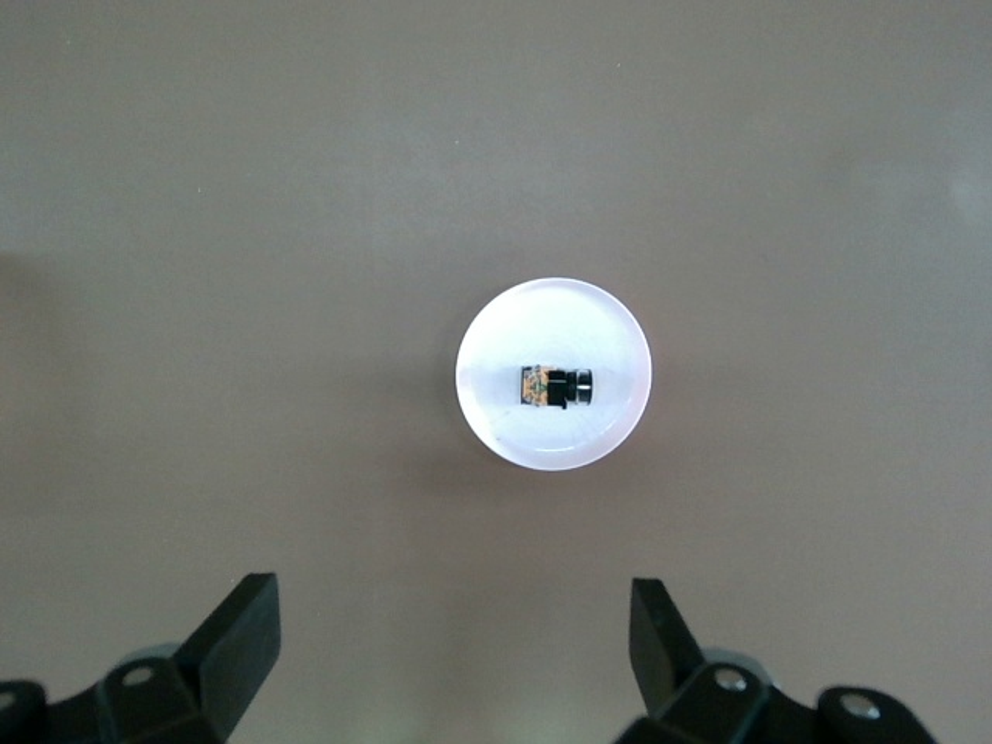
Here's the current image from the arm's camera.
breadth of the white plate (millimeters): 184
